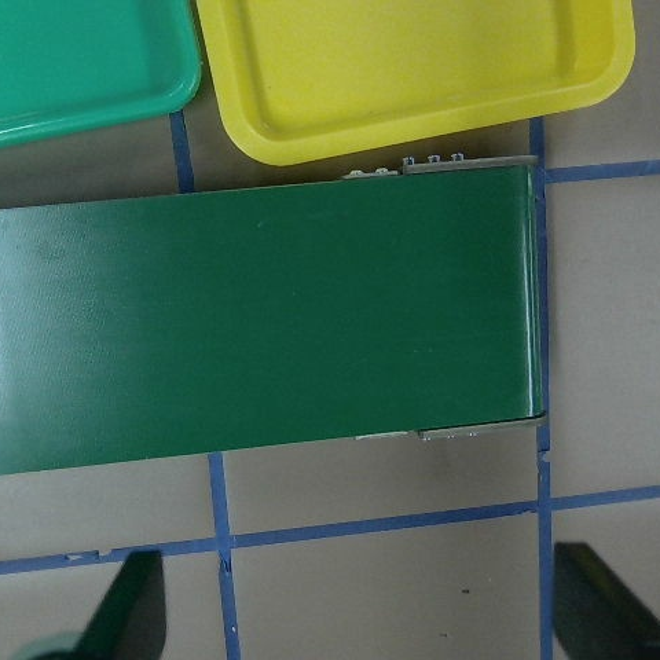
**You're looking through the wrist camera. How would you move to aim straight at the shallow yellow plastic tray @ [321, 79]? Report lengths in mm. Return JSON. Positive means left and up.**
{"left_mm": 3, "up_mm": 191}

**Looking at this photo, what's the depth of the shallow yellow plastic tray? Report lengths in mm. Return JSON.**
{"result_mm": 412}

